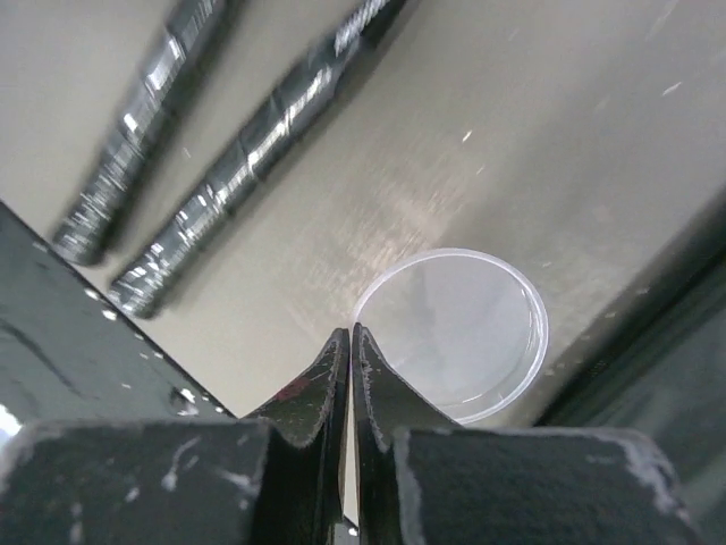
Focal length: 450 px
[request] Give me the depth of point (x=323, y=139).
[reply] 21 centimetres.
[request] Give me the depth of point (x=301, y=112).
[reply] 19 centimetres.
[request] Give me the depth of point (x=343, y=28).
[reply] 18 centimetres.
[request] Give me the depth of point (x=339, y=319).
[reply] 22 centimetres.
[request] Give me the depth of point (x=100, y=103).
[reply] 24 centimetres.
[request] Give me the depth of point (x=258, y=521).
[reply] 3 centimetres.
